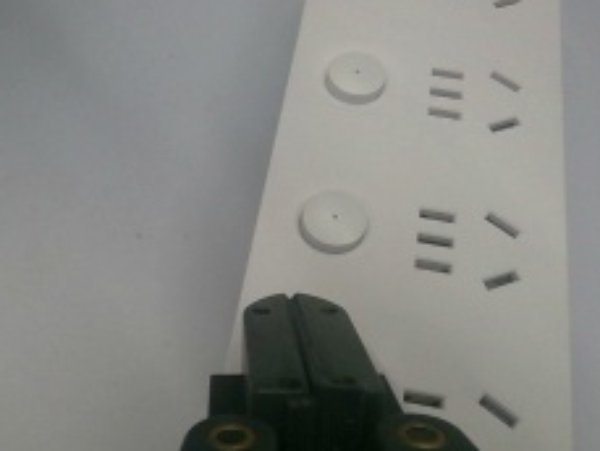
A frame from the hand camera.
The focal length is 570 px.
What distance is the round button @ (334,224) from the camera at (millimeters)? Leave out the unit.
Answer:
126
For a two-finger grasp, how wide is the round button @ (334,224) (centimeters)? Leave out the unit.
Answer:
1.5
